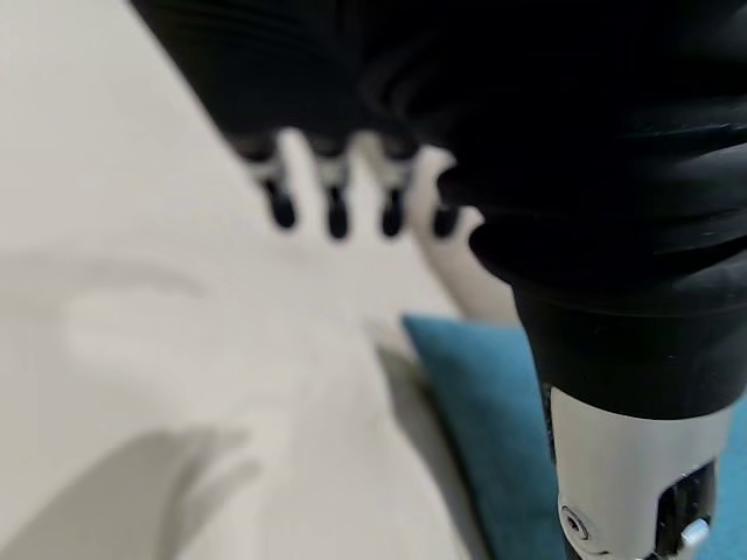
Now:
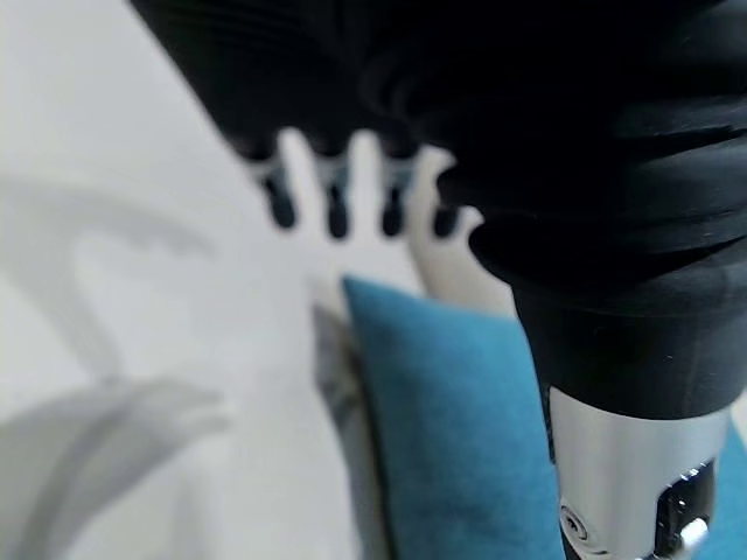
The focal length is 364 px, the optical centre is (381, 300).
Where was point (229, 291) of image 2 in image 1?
[313, 364]
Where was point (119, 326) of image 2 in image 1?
[247, 427]
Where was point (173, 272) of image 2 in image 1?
[269, 364]
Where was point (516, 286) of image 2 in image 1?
on the gripper
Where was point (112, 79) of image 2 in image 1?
[170, 202]
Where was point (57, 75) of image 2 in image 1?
[129, 215]
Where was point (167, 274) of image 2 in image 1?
[265, 367]
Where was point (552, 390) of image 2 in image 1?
on the gripper
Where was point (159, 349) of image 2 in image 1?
[281, 438]
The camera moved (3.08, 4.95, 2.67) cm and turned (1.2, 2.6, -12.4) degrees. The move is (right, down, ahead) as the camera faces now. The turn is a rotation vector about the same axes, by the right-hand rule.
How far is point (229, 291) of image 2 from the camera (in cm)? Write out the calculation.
In image 1: (313, 364)
Lens distortion: small
With the camera's turn undone = (313, 364) rotated by (-1.2, -2.6, 12.4) degrees = (282, 354)
Shift in y = 354 - 291 = 63 px
Pixels from centre = 354 - 300 = 54 px
Depth = (focal length · move down - pixels from centre · move ahead) / shift = (364 · 4.95 - 54 · 2.67) / 63 = (1801.8 - 144.18) / 63 = 1657.62 / 63 = 26.3 cm
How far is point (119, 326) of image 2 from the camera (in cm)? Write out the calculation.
In image 1: (247, 427)
Lens distortion: small
With the camera's turn undone = (247, 427) rotated by (-1.2, -2.6, 12.4) degrees = (201, 404)
Shift in x = 201 - 119 = 82 px
Pixels from centre = 201 - 381 = -180 px
Depth = (focal length · move right - pixels from centre · move ahead) / shift = (364 · 3.08 - (-180) · 2.67) / 82 = (1121.12 - (-480.6)) / 82 = 1601.72 / 82 = 19.5 cm
